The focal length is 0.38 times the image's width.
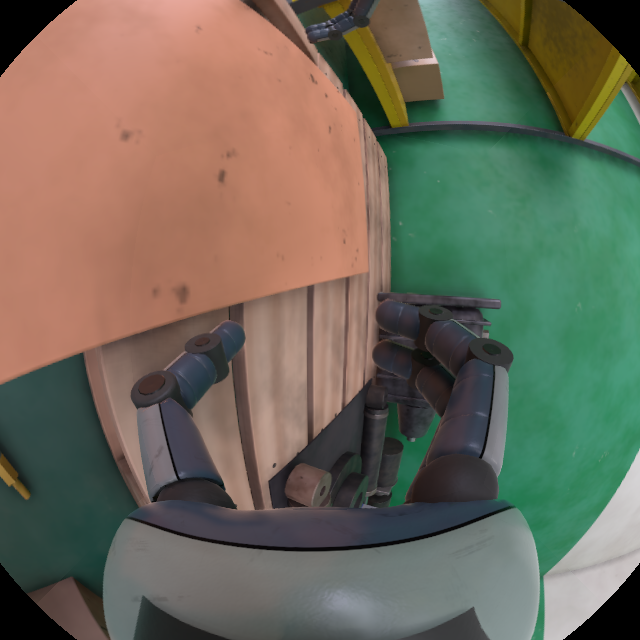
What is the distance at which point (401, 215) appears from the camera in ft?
2.023

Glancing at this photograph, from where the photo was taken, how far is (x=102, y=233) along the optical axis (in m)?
0.069

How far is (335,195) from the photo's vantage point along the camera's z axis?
263 millimetres

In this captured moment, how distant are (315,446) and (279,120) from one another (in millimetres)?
372

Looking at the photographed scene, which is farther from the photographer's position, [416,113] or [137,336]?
[416,113]

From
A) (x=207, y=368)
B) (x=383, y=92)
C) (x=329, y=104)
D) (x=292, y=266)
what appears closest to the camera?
(x=207, y=368)

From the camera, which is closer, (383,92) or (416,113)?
(383,92)

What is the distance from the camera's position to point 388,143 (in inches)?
23.41

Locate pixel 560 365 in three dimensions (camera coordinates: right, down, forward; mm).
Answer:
(674, 127, 430)

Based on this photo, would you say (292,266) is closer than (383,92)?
Yes

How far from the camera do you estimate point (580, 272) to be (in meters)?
0.376

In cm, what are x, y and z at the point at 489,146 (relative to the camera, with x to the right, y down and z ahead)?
(49.2, -50.3, 45.0)

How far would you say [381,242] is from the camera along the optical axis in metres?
0.544

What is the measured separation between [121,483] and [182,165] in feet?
1.004

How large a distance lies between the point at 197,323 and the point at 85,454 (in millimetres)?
199

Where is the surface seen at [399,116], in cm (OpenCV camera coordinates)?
(21.7, -55.7, 47.2)

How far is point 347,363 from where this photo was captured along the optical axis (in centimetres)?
38.4

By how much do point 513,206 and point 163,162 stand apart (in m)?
0.744

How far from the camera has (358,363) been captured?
17.09 inches

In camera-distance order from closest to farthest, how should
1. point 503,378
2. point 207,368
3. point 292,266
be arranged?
point 503,378, point 207,368, point 292,266

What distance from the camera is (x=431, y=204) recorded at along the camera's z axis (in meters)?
0.571

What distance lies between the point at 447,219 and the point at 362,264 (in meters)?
0.392

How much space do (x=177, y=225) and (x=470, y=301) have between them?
0.485 meters
